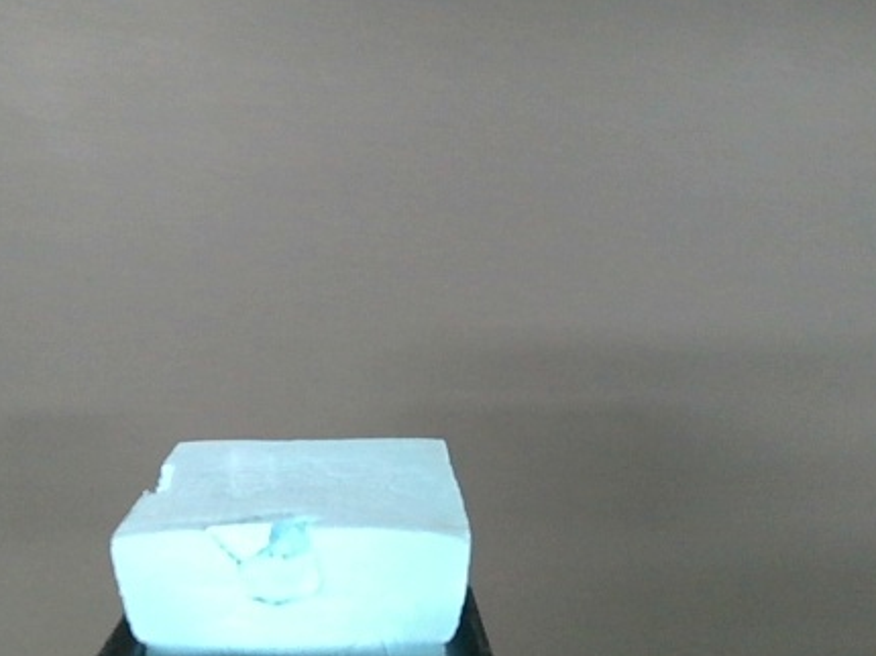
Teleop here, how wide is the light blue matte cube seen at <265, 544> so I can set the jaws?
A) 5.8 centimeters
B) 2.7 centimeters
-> A)
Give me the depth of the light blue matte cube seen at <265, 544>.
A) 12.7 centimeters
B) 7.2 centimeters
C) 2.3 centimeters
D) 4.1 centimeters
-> A)
